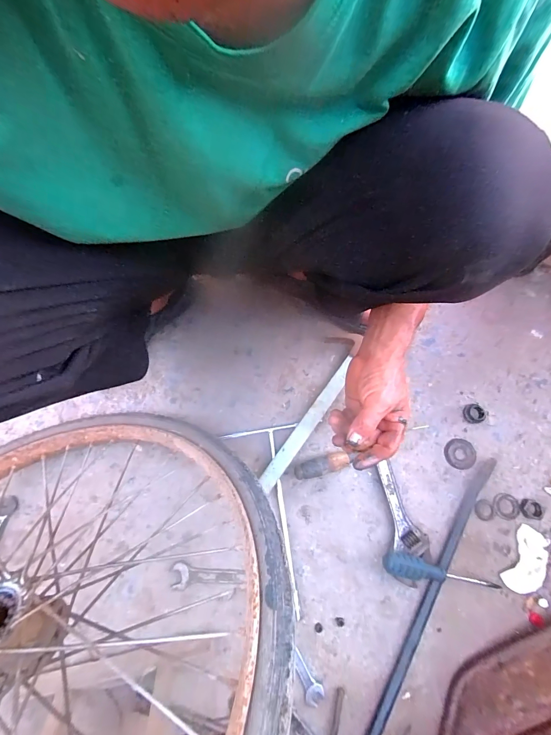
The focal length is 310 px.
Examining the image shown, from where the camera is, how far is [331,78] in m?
0.188

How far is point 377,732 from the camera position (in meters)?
0.426

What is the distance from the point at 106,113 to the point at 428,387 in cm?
58.1

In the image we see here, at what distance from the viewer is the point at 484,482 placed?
522 millimetres

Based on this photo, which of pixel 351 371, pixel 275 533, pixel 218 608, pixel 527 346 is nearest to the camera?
pixel 275 533

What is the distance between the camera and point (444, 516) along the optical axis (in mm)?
510

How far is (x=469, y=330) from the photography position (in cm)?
59.9

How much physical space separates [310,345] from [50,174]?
0.458 m

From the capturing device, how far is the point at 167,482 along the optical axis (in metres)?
0.525

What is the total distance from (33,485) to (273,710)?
1.659ft

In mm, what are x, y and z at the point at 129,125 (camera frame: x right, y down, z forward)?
(-89, -148, 187)

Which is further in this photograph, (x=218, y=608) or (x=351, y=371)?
(x=218, y=608)

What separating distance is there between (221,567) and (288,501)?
0.147m

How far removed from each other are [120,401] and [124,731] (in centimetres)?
47.2

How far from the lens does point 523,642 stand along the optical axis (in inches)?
17.44

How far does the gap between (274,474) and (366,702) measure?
0.337 m

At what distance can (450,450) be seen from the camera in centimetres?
53.5

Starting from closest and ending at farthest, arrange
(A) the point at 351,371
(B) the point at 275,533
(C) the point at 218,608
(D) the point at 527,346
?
(B) the point at 275,533, (A) the point at 351,371, (C) the point at 218,608, (D) the point at 527,346

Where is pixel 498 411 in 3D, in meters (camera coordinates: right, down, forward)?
(0.404, 0.081, 0.554)

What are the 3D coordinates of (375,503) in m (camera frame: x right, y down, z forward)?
(0.167, 0.229, 0.513)

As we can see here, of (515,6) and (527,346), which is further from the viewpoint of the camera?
(527,346)

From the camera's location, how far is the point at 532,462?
0.531 metres

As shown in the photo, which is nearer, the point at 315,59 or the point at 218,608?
the point at 315,59
